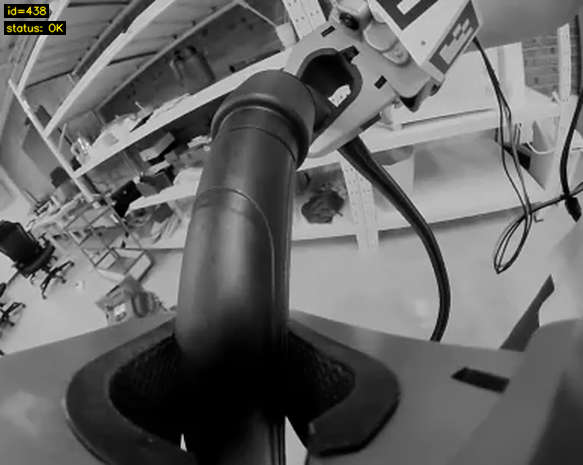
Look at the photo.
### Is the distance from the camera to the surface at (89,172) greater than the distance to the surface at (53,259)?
no

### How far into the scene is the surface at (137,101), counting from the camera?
1.39 m

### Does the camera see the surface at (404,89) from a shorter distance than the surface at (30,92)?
yes

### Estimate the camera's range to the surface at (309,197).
1.37 m

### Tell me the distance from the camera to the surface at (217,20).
0.99 m

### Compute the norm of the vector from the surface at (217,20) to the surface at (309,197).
1.25 m

